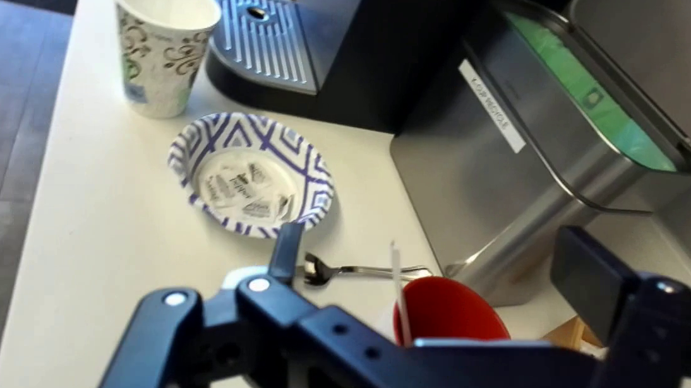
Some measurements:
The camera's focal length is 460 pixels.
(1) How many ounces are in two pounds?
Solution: 32 ounces
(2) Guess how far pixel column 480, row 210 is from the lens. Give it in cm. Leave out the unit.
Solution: 43.7
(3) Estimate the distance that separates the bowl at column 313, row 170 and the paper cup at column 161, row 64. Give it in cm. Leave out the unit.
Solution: 16.8
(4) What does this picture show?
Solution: A dark robotic gripper reaches over a white counter holding a patterned paper bowl of small packets, a paper cup, a spoon, a red container, a machine with a drip tray and a metal bin.
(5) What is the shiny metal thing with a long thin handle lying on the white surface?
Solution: A spoon
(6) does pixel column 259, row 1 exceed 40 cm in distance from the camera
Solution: yes
